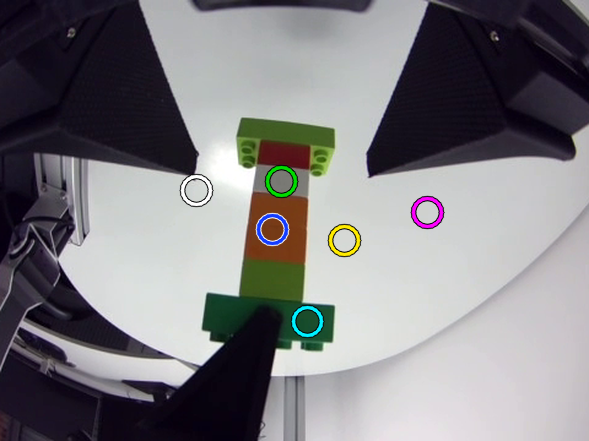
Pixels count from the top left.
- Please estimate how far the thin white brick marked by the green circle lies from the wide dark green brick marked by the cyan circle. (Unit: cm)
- 7.6 cm.
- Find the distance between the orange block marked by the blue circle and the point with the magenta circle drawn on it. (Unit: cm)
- 31.7 cm.
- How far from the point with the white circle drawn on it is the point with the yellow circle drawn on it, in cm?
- 22.4 cm.
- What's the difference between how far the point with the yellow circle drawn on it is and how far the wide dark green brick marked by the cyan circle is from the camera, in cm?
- 29.2 cm.
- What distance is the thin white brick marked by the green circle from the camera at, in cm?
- 15.3 cm.
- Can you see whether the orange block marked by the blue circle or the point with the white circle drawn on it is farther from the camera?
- The point with the white circle drawn on it.
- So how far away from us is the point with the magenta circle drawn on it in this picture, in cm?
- 38.0 cm.
